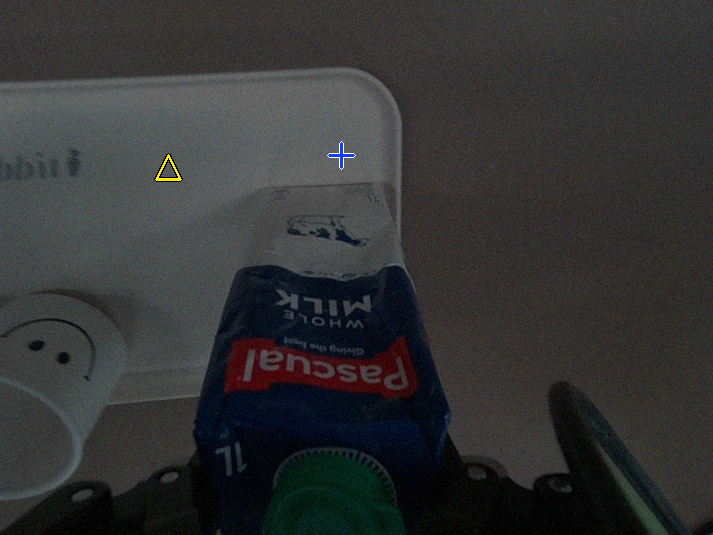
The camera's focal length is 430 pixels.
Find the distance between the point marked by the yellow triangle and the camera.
About 26.0 cm.

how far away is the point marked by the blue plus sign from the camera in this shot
It's about 26.6 cm away.

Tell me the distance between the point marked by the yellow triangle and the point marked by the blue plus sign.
approx 10.5 cm

